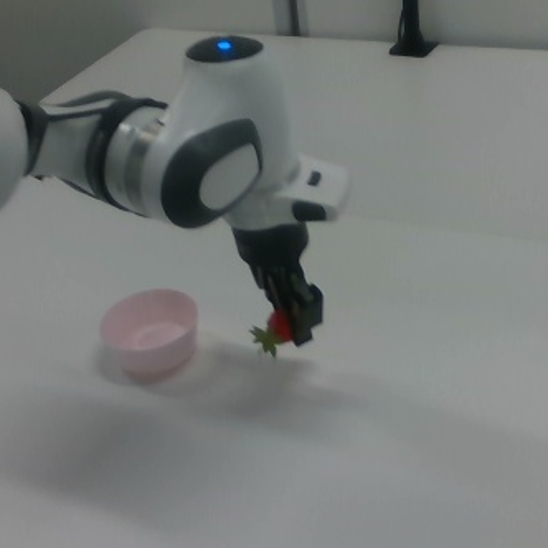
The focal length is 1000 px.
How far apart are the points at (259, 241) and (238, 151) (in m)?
0.142
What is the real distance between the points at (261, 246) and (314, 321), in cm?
11.0
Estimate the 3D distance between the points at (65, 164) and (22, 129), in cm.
18.5
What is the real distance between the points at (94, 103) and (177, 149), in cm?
11.9
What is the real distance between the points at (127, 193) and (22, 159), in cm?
17.3
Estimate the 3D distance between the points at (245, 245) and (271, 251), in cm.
2.7
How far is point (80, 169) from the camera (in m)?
0.890
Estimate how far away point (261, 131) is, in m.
0.890
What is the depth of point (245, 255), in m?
0.994
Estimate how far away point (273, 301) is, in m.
1.085
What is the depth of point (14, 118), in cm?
68.9
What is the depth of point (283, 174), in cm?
93.3
